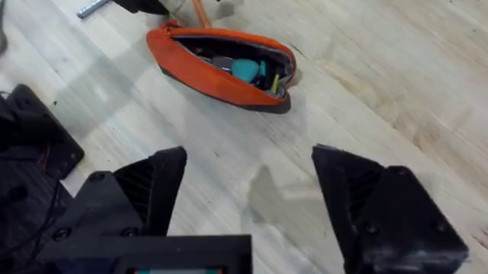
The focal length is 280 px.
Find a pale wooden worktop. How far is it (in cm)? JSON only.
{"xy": [396, 84], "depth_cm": 40.8}
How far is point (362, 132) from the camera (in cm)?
41.1
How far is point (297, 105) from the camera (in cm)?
43.3
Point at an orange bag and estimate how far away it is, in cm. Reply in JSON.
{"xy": [221, 72], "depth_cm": 36.9}
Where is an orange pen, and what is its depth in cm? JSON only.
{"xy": [199, 12], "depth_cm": 47.4}
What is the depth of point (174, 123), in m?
0.47
